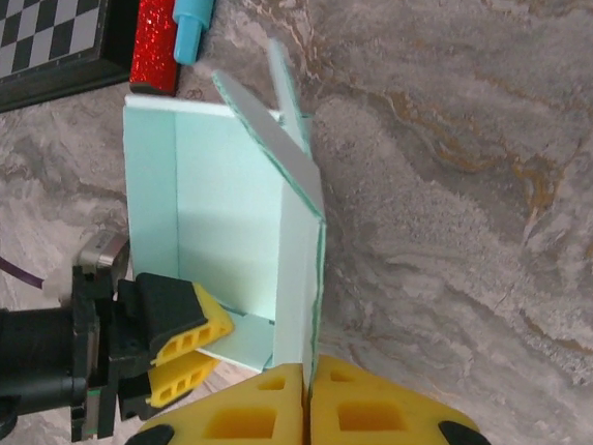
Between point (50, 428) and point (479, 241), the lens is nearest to point (479, 241).
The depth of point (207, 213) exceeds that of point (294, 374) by 18.4 centimetres.
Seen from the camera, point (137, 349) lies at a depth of 22.0 centimetres.
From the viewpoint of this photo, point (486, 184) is 23.6 centimetres away.
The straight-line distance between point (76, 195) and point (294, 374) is 44.3 centimetres.
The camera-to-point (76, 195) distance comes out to 44.7 centimetres.
